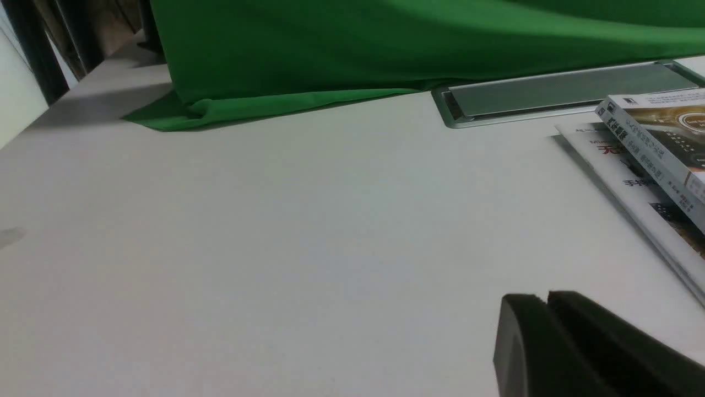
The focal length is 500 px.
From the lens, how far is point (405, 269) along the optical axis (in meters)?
0.34

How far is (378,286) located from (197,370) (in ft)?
0.40

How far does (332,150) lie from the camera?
1.633ft

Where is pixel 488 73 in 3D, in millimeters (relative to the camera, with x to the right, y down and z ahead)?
(160, -158, 598)

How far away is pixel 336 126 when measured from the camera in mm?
541

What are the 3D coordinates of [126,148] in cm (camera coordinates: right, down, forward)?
(-26.2, -6.4, 57.3)

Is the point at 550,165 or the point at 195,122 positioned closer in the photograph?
the point at 550,165

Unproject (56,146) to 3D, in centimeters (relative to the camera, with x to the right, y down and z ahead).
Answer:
(-36.2, -7.1, 60.7)

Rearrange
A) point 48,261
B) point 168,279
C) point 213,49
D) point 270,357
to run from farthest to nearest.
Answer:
1. point 213,49
2. point 48,261
3. point 168,279
4. point 270,357

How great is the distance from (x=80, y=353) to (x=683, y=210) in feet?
1.33

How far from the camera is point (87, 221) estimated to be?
0.45 m

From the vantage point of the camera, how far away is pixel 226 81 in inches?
23.07

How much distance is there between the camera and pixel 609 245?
1.084 ft

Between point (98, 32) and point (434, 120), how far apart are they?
2.210 ft

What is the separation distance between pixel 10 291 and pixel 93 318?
0.10 m

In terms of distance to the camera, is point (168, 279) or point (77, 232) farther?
point (77, 232)

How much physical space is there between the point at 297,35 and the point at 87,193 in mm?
274

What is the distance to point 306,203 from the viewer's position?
424mm

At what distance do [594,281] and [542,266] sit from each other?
3.1cm

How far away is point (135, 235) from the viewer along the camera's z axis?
419mm

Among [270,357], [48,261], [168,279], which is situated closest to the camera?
[270,357]

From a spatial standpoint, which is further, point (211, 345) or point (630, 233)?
point (630, 233)

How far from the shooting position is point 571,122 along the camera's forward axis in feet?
1.56
